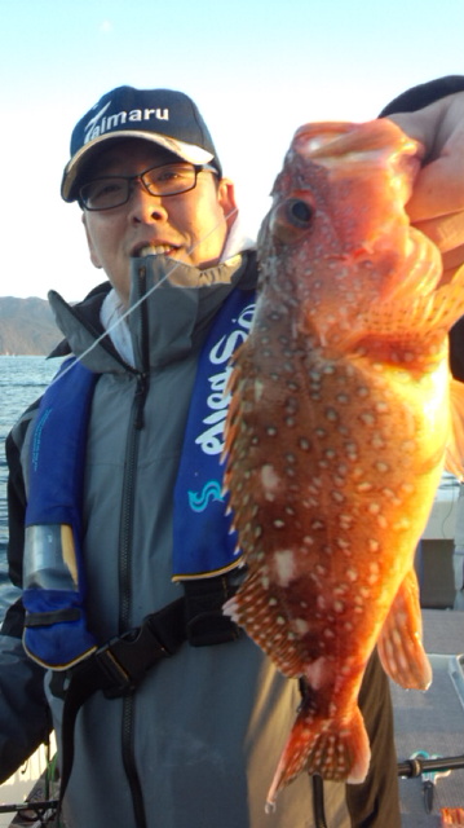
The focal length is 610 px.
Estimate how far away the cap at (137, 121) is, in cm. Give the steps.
Opposite edges: (60, 181), (217, 153)
Real span: about 18.3 cm
Span in the image = sqrt((217 - 60)^2 + (181 - 153)^2) = 159 px
Depth = focal length * real span / span in the image = 610 * 18.3 / 159 = 70.2 cm
